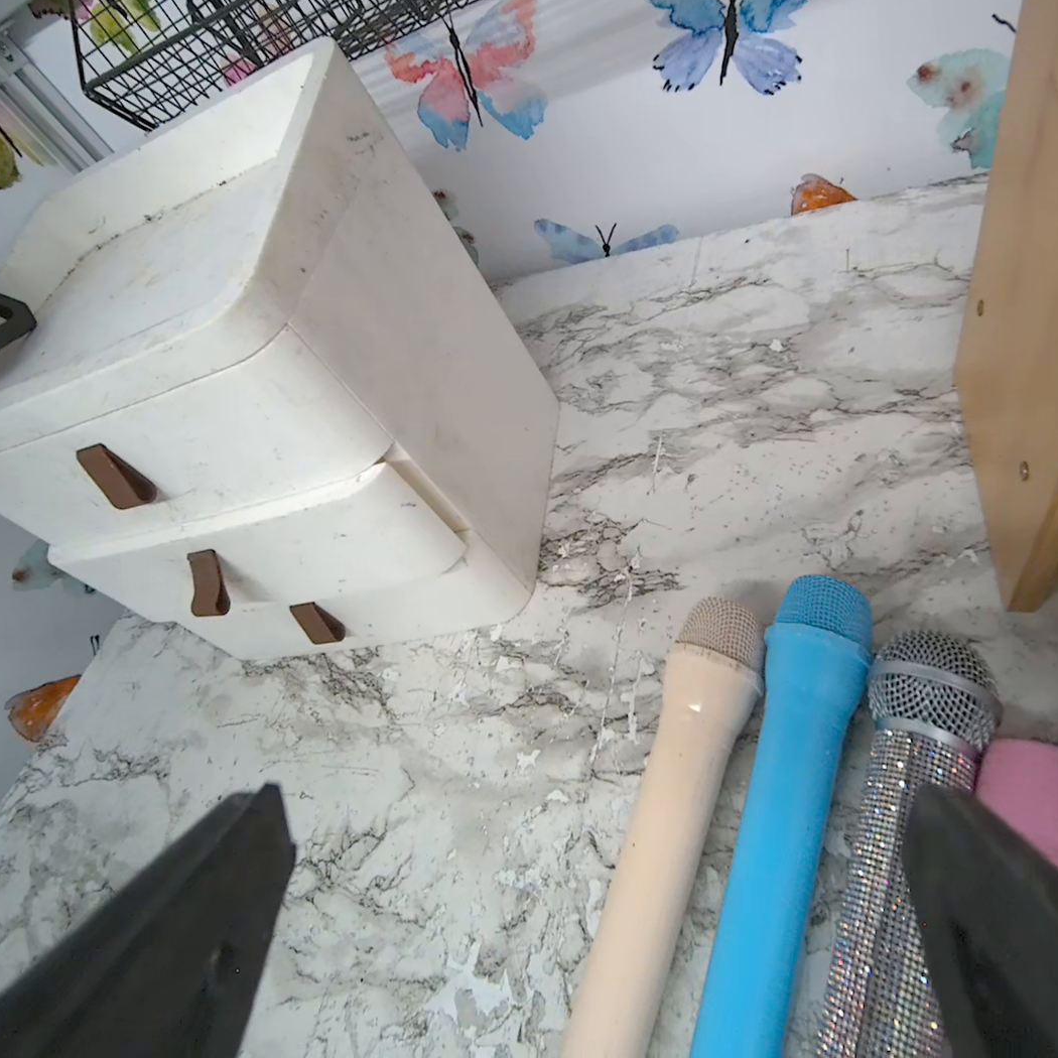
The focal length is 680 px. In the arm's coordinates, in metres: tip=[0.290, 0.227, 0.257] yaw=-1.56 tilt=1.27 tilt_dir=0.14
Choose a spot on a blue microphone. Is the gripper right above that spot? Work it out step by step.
Blue microphone: pixel (823, 627)
Spot straight below the gripper: (828, 1035)
Gap right in the image ≈ 0.033 m
Gap up in the image ≈ 0.134 m
Image right, in the arm's axes = (cos(yaw), sin(yaw)) = (cos(-1.56), sin(-1.56)) = (0.011, -1.000)
Image up, in the arm's axes = (-sin(yaw), cos(yaw)) = (1.000, 0.011)
Move = gap right × image right + gap up × image up = 0.033 × (0.011, -1.000) + 0.134 × (1.000, 0.011) = (0.134, -0.032) m
Target = tip + move = (0.290, 0.227) + (0.134, -0.032) = (0.424, 0.195) m
Length of the move = √(0.134² + (-0.032)²) = 0.138 m
Lined up (within 0.02 m)? 0.138 ≥ 0.02, so no
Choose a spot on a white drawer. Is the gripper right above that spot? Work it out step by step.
White drawer: pixel (265, 430)
Spot straight below the gripper: (828, 1035)
Gap right in the image ≈ -0.179 m
Gap up in the image ≈ 0.194 m
Image right, in the arm's axes = (cos(yaw), sin(yaw)) = (cos(-1.56), sin(-1.56)) = (0.011, -1.000)
Image up, in the arm's axes = (-sin(yaw), cos(yaw)) = (1.000, 0.011)
Move = gap right × image right + gap up × image up = -0.179 × (0.011, -1.000) + 0.194 × (1.000, 0.011) = (0.192, 0.181) m
Target = tip + move = (0.290, 0.227) + (0.192, 0.181) = (0.482, 0.408) m
Length of the move = √(0.192² + 0.181²) = 0.264 m
Lined up (within 0.02 m)? 0.264 ≥ 0.02, so no
